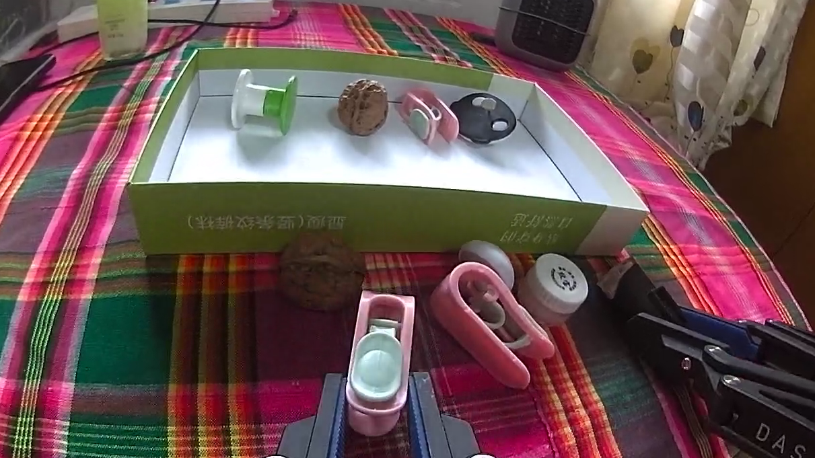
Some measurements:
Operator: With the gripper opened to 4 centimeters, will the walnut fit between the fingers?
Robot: Yep
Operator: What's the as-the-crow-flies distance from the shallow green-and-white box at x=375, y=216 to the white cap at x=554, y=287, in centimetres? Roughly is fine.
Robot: 8 centimeters
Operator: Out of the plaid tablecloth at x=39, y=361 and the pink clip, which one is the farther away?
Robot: The pink clip
